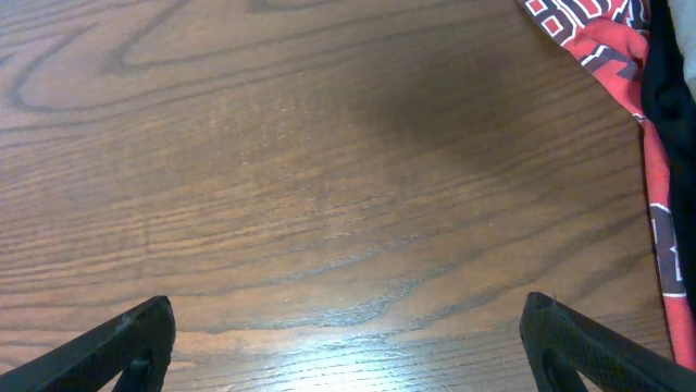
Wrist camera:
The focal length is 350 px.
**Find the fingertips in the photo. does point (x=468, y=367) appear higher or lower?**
lower

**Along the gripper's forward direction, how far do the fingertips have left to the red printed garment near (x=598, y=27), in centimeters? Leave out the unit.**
14.7

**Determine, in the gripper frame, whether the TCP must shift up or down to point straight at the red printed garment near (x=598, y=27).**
up

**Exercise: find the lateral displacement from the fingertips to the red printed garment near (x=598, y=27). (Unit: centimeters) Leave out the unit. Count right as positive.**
14.2

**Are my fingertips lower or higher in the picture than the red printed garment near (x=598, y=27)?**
lower

